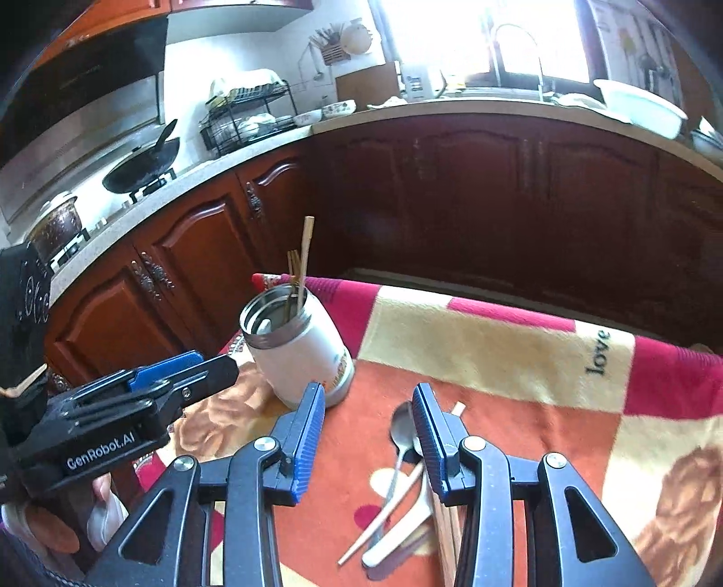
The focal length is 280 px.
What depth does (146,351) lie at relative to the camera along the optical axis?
0.622 m

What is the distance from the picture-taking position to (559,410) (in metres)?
0.231

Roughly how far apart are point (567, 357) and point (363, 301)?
26.7cm

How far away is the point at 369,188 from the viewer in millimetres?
992

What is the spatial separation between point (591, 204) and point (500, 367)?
2.402ft

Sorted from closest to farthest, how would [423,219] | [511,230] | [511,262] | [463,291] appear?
[511,230] < [511,262] < [423,219] < [463,291]

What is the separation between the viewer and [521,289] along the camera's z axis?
94.5 cm

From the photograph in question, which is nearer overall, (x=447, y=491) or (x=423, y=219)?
(x=447, y=491)

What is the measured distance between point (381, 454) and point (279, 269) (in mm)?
884

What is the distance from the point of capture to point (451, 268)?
107.6 centimetres

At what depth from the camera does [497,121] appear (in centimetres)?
58.3

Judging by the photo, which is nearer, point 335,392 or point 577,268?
point 335,392

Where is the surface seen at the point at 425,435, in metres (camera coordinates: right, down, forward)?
(0.022, 0.041, 0.092)

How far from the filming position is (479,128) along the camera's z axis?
63.2 cm

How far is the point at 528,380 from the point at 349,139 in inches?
38.68

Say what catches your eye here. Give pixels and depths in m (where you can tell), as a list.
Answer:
- dish rack [246, 118]
- spoon [400, 427]: 0.276 m
- wooden chopstick [305, 257]: 0.277 m
- wok [144, 163]

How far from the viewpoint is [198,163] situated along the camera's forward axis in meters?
1.029

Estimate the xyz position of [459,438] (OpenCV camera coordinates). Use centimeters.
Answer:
(3.1, 3.8, 8.2)
